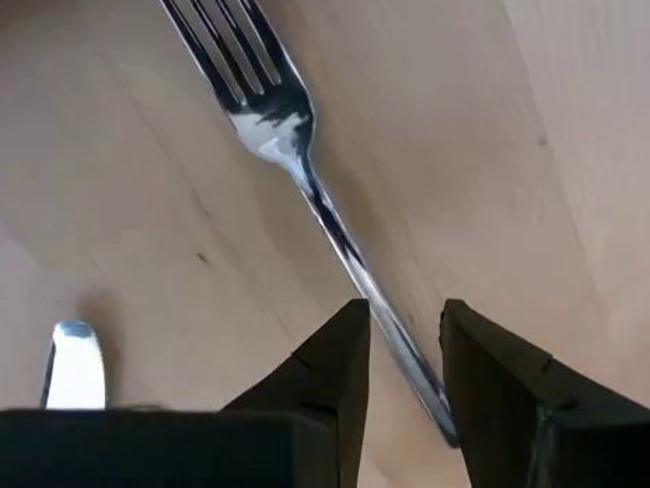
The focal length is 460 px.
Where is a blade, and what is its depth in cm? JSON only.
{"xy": [74, 370], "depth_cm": 13.5}
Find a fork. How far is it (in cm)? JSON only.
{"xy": [258, 87], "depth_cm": 11.3}
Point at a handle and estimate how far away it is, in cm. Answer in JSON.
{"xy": [420, 376], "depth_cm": 15.3}
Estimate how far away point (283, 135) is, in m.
0.117
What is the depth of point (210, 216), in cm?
12.6
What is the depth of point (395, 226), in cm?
13.4
